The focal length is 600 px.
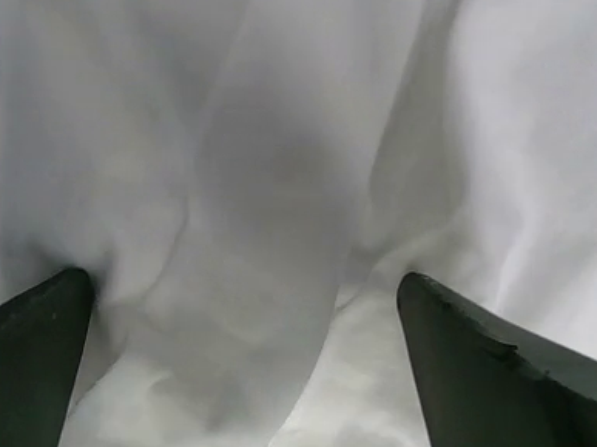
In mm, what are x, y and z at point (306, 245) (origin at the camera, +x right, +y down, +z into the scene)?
(2, 5, 138)

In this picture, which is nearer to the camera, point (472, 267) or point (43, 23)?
point (43, 23)

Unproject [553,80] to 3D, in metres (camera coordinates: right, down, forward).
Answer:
(0.056, -0.031, 0.135)

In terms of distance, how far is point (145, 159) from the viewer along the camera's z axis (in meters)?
0.129

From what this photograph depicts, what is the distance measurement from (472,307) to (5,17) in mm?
111

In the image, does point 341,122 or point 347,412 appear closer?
point 341,122

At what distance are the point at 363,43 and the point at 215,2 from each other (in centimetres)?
3.1

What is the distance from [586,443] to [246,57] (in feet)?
0.292

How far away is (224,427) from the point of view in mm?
149

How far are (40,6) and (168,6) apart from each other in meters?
0.026

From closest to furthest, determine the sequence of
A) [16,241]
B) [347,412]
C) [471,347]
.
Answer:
[471,347], [16,241], [347,412]

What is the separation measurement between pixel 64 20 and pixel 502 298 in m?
0.118

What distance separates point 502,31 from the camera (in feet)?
0.420

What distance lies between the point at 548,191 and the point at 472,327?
5.0 centimetres

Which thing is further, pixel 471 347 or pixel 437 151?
pixel 437 151

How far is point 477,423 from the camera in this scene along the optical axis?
0.106 metres

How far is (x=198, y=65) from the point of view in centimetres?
12.2

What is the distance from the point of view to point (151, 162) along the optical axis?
0.129m

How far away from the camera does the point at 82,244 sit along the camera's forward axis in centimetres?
13.5

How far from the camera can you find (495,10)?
0.126m

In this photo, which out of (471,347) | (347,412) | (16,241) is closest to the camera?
(471,347)

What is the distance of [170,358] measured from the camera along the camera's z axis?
0.467ft

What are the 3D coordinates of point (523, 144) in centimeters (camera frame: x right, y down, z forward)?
(5.0, -1.8, 13.8)
